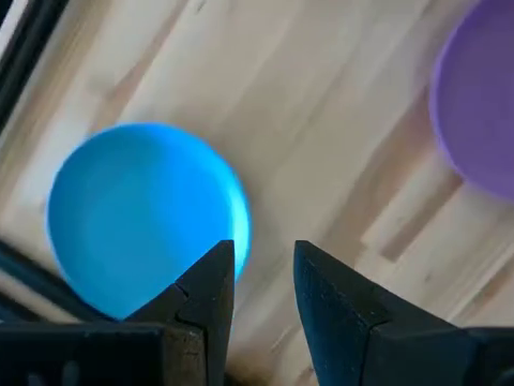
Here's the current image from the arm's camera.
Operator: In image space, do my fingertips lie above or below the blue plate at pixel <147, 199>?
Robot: below
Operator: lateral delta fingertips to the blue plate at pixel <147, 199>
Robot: left 10.1 cm
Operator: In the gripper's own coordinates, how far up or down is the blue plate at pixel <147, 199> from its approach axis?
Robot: down 6.8 cm
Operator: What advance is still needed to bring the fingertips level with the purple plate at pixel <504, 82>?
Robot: around 23.0 cm
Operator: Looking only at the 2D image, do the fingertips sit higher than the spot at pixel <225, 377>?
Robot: yes
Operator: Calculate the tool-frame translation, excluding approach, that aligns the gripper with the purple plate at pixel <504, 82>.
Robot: right 23.1 cm / up 4.6 cm
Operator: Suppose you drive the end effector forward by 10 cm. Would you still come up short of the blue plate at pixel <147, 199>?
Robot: yes
